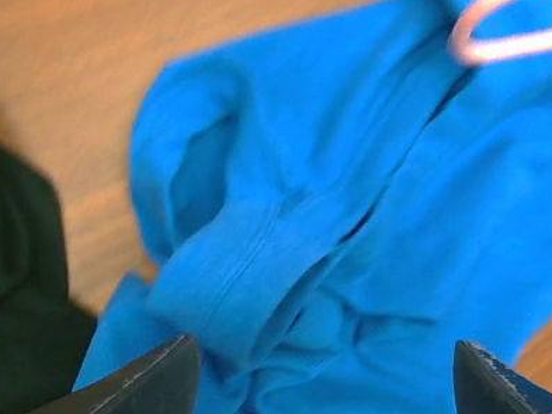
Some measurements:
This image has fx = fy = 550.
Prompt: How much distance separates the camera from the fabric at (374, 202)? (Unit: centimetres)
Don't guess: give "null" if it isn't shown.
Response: 23.8

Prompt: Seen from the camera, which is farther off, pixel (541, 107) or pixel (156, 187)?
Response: pixel (541, 107)

